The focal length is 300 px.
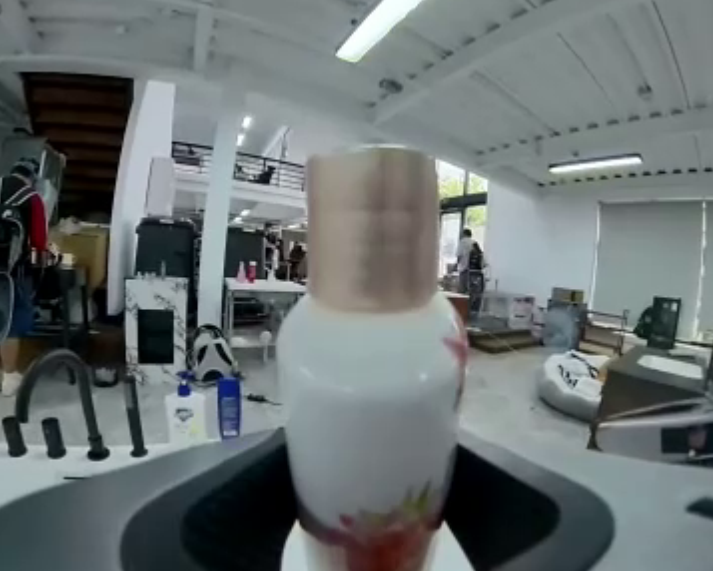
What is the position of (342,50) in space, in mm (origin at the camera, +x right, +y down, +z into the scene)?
(-111, -1619, 1766)

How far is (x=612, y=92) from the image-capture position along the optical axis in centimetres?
191.5

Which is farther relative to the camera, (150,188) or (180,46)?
(150,188)

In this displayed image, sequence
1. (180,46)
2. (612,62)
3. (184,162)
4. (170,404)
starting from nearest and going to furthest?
(170,404) < (612,62) < (180,46) < (184,162)

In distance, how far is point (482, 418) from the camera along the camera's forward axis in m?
1.992

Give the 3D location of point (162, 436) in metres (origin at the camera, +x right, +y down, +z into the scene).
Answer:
(-1.098, 0.848, 1.443)

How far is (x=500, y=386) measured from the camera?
2.620 meters

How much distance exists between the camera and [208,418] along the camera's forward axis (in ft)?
5.621

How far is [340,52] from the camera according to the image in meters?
1.794

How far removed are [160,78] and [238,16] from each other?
1.137 metres

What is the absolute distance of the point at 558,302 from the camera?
170.72 inches

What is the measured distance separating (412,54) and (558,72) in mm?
1254

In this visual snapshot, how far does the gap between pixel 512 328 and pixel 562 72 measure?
4014 mm

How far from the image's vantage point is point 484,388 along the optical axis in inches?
100.78

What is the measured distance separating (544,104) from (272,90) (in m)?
2.696

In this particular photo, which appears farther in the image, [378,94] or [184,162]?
[184,162]

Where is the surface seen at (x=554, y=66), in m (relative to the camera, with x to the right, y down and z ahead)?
(1.598, -1.802, 1.849)

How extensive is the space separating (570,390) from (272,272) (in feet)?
9.469

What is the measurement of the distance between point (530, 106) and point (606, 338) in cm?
378.9

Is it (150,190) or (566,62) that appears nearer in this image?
(566,62)

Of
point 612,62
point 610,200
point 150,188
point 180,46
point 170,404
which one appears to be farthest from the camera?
point 610,200

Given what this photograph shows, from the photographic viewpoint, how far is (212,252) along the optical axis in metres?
2.510

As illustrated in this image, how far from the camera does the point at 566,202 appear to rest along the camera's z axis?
4666 mm
